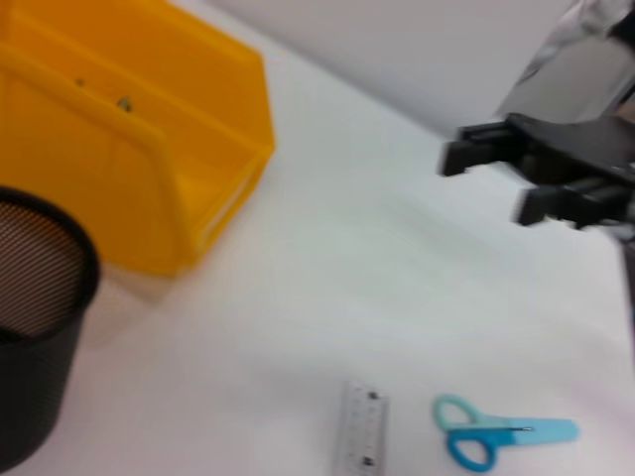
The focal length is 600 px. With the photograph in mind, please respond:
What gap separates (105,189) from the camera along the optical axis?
1.099 feet

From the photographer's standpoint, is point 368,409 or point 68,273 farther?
point 368,409

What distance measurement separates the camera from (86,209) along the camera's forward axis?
351 mm

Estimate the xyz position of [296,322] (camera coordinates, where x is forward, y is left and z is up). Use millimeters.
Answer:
(412, 10, -56)

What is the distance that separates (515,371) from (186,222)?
0.288 metres

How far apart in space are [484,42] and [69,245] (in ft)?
1.857

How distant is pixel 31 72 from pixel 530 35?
0.547 metres

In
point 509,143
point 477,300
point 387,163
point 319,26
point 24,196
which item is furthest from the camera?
point 319,26

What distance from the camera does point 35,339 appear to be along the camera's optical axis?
0.218 meters

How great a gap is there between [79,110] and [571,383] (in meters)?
0.412

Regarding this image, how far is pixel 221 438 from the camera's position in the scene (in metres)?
0.331

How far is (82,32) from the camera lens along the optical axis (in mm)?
424

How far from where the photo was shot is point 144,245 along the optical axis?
0.356m

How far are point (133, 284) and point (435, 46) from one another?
483 mm

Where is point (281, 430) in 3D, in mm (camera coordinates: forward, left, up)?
(349, 17, -110)

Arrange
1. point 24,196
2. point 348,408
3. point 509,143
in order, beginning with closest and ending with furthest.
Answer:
point 24,196 → point 509,143 → point 348,408

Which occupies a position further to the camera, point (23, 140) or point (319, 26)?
point (319, 26)

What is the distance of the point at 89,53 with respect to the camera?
1.410 ft

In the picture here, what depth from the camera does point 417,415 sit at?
39.8cm

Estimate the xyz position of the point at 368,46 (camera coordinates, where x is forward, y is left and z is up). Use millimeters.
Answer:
(723, -69, 232)

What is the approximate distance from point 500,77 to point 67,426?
59.6cm

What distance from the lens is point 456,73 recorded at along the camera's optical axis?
2.344ft

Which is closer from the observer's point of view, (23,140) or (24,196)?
(24,196)
